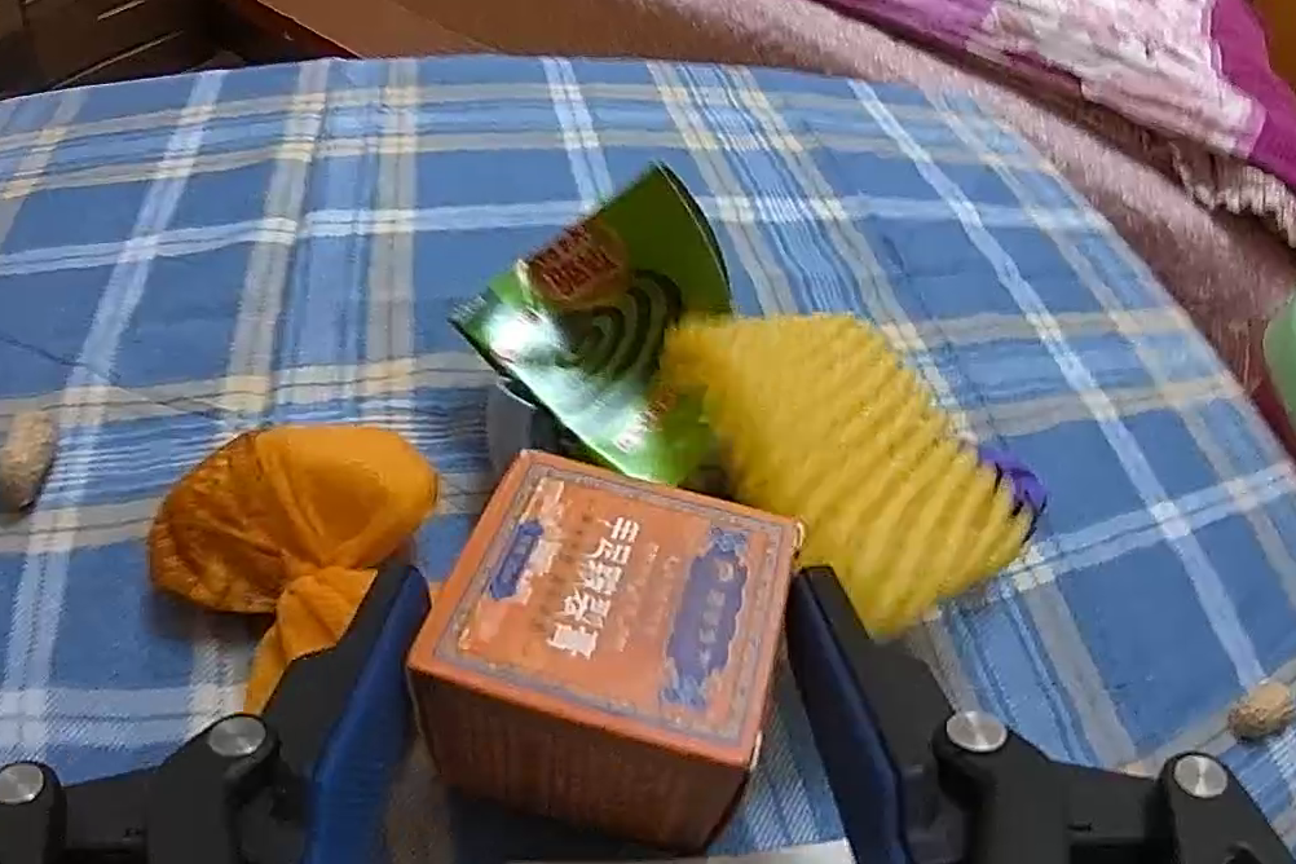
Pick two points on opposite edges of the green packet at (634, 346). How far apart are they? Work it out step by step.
Real span: about 6.2 cm
Edges: (556, 238), (711, 454)
Span in the image = sqrt((711 - 556)^2 + (454 - 238)^2) = 266 px
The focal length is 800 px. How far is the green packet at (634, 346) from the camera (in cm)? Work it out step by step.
Depth = focal length * real span / span in the image = 800 * 6.2 / 266 = 18.6 cm
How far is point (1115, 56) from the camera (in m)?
0.611
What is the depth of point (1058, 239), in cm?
30.1
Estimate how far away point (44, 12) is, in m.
1.075
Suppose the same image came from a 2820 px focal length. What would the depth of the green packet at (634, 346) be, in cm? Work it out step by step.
Depth = focal length * real span / span in the image = 2820 * 6.2 / 266 = 65.7 cm
